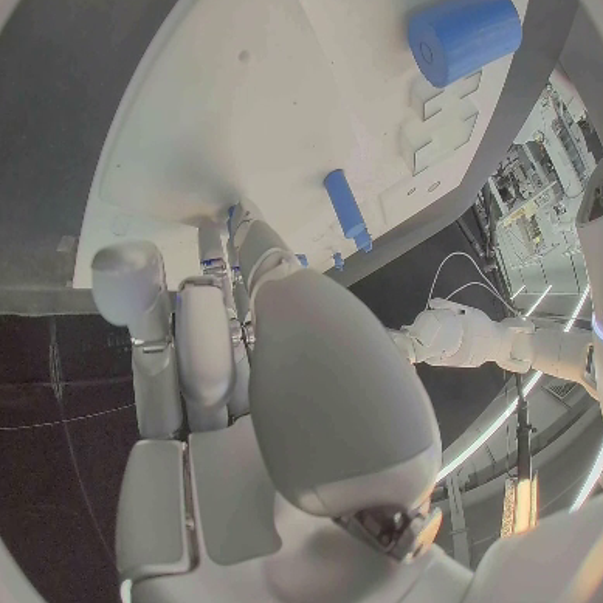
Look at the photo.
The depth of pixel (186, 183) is 100 mm.
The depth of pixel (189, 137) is 77 mm.
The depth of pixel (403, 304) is 753 mm.
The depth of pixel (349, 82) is 89 mm.
